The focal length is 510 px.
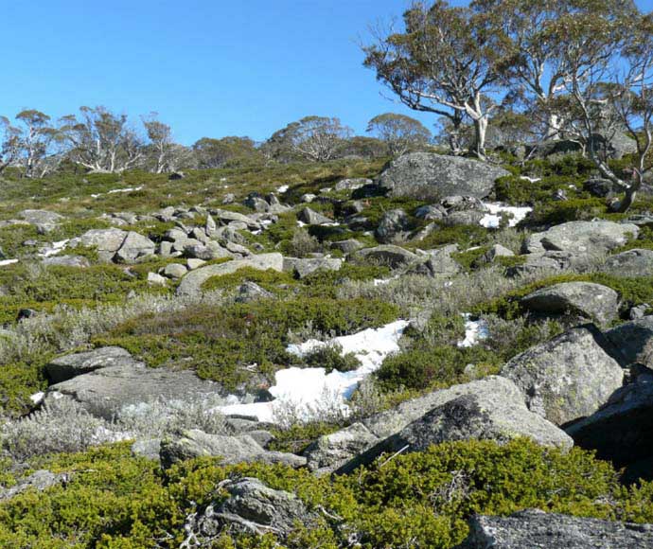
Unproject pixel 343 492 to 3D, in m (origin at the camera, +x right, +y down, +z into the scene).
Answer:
(0.11, 1.40, 3.29)

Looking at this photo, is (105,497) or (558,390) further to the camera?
(558,390)

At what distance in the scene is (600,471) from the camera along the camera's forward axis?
11.6 feet

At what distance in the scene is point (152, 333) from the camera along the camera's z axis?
873 cm

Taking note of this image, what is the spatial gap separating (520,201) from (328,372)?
16456mm

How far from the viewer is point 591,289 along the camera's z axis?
809 centimetres

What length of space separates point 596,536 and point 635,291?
7.36m

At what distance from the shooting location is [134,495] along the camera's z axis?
3.71 m

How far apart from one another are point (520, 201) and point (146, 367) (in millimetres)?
17867

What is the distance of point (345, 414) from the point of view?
6.08 m

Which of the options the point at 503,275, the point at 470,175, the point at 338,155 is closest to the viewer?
the point at 503,275

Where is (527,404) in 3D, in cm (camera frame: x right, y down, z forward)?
(199, 129, 509)

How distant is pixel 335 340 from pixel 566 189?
1710 centimetres

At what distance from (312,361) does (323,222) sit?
15.5m

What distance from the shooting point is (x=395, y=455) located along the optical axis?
363 cm

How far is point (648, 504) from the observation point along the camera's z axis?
3.04 metres

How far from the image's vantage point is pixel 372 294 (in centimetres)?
1087

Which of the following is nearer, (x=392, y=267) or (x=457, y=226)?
(x=392, y=267)

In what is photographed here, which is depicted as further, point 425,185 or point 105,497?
point 425,185

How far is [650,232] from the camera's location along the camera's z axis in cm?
1433

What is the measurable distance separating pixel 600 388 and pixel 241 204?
24202 mm

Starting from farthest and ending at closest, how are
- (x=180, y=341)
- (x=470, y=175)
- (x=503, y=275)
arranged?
1. (x=470, y=175)
2. (x=503, y=275)
3. (x=180, y=341)

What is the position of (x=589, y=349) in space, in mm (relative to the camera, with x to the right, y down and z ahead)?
(2811, 805, 5500)
